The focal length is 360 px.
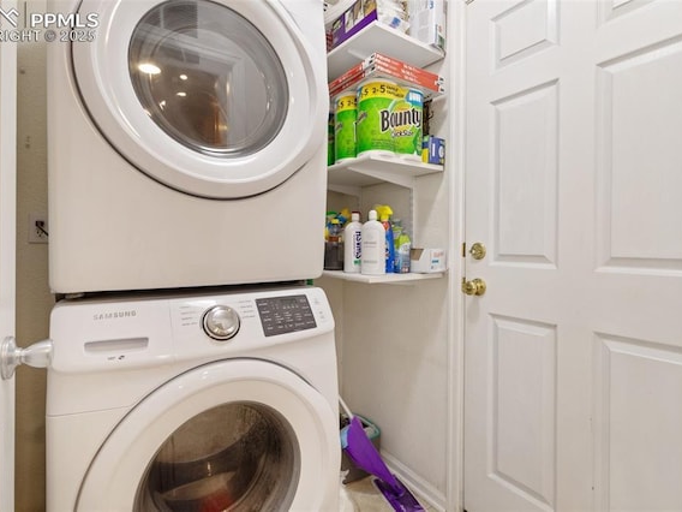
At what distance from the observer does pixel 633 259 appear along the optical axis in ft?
3.34

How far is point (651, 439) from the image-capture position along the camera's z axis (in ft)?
3.25

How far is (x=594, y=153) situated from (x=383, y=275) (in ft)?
2.49

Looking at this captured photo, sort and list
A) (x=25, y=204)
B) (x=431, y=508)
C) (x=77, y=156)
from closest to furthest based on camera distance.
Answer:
(x=77, y=156) → (x=25, y=204) → (x=431, y=508)

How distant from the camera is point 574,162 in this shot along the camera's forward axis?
112 cm

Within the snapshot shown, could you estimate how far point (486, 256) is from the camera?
1.36 meters

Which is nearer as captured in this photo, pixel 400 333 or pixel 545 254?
pixel 545 254

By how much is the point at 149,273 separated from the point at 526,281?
3.83 ft

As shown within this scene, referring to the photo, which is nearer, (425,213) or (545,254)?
(545,254)

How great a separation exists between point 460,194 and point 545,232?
0.35 m

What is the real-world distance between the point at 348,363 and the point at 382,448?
1.47 feet

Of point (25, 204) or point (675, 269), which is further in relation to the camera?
point (25, 204)

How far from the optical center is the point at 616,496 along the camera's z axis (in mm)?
1056

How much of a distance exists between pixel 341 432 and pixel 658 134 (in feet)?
4.95

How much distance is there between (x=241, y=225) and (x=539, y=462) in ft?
4.09

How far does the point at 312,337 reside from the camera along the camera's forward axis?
3.07 feet

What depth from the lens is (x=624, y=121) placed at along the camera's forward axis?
1025 mm

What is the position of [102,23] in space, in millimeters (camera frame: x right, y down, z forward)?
(-509, -494, 744)

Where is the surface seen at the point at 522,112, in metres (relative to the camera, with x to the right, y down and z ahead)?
(0.63, -0.49, 1.24)

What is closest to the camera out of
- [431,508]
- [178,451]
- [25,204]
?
[178,451]

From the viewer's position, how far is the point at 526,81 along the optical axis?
123 cm

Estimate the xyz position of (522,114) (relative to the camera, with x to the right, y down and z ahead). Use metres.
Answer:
(0.63, -0.49, 1.24)

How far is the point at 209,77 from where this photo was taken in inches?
37.0
